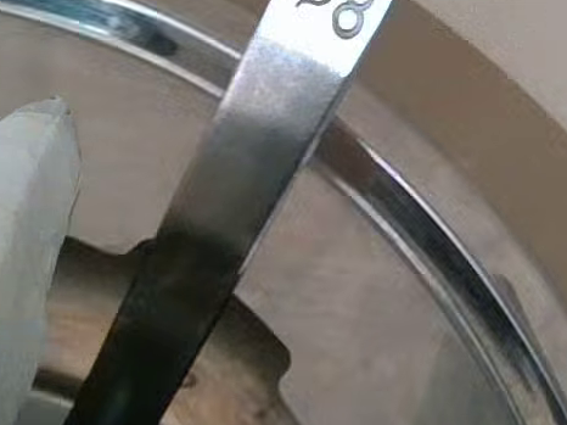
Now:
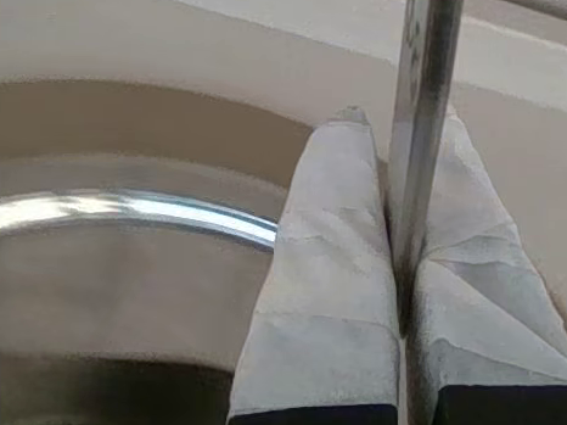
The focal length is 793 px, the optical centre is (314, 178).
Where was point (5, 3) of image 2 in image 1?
out of view
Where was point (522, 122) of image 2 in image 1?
out of view
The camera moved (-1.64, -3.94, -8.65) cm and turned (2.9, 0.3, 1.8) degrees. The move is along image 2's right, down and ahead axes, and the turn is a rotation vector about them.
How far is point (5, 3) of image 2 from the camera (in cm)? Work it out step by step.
Match in image 1: out of view, so can't triangulate
Depth by eye ≈ 27.2 cm
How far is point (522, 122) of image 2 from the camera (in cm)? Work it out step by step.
Match in image 1: out of view, so can't triangulate
Depth by eye ≈ 32.0 cm
